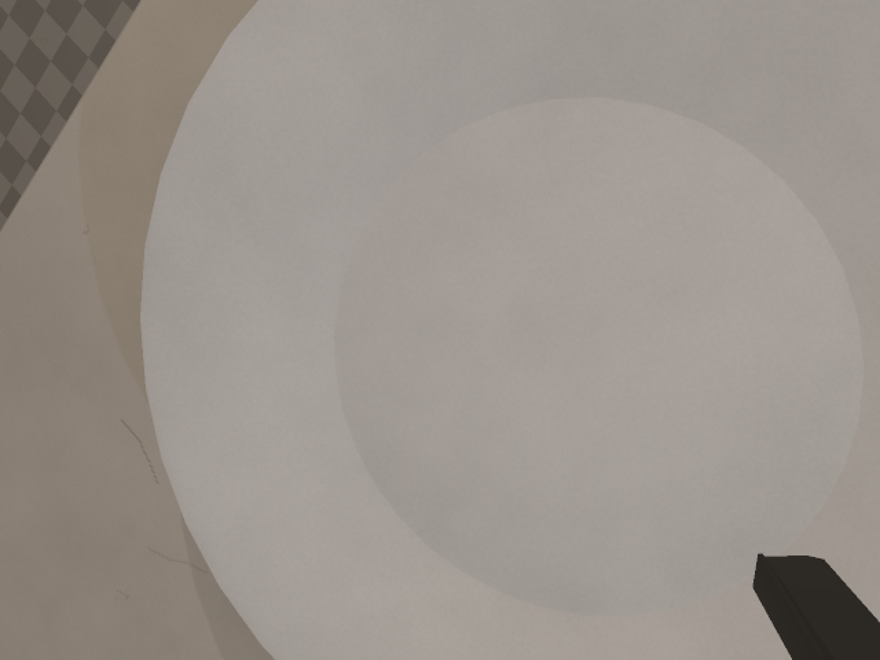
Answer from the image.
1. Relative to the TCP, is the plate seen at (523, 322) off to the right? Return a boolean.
true
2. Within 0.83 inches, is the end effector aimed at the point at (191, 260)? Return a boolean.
false
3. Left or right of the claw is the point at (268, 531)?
left
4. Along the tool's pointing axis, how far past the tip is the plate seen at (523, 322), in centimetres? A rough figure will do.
9 centimetres
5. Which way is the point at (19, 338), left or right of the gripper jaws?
left
